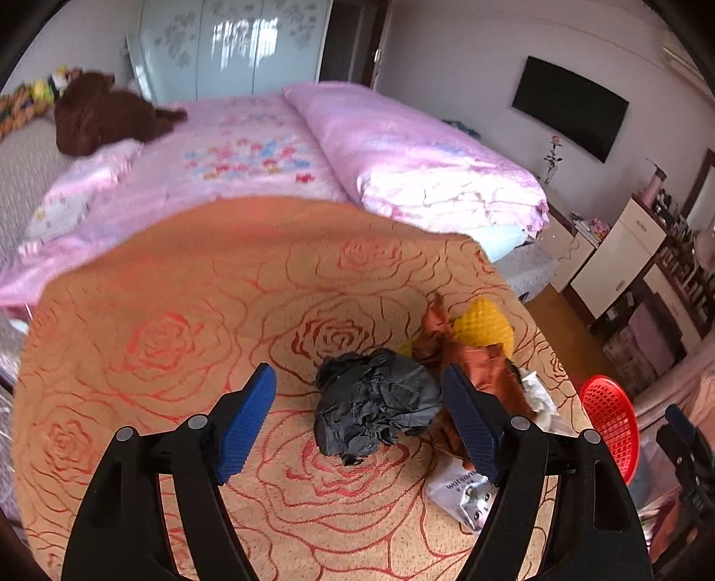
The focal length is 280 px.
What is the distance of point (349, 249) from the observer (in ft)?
0.999

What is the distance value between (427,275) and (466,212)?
51.5 cm

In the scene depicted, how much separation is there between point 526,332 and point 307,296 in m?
0.246

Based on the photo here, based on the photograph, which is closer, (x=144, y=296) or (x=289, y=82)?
(x=144, y=296)

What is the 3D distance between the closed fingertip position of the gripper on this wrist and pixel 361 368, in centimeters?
1.4

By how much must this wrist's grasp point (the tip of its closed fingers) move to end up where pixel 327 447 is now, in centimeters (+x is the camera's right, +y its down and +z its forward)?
(-1.7, 5.2, 1.2)

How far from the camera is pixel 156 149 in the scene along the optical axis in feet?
2.531

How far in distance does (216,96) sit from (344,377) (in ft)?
11.858

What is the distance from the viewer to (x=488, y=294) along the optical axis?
304mm

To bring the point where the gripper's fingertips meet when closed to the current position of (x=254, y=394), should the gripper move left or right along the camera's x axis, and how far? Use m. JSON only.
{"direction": "left", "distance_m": 0.036}

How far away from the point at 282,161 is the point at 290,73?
2.851 metres

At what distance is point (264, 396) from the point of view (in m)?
0.097

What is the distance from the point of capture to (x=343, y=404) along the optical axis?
0.139 meters

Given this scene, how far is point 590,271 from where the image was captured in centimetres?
114.6

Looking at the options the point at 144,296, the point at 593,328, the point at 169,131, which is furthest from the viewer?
the point at 593,328

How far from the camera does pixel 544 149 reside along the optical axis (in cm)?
149.6

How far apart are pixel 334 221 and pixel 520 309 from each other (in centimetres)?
26.3

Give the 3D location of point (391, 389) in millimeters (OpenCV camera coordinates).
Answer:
(18, 47, 137)

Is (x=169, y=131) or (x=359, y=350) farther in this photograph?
(x=169, y=131)

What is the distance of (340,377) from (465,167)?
74.7 cm

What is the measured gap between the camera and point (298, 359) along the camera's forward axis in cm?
20.6

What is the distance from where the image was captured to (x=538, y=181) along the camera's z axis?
151.0 cm

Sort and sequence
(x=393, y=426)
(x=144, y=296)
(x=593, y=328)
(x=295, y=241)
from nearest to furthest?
(x=393, y=426) → (x=144, y=296) → (x=295, y=241) → (x=593, y=328)

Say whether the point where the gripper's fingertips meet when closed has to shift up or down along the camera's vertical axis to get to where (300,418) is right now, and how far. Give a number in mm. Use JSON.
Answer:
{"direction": "down", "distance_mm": 49}

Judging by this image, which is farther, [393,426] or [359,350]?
[359,350]

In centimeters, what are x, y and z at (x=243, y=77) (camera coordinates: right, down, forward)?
(-132.3, -255.4, 223.3)

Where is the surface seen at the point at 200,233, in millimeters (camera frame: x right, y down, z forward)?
(-190, -78, 290)
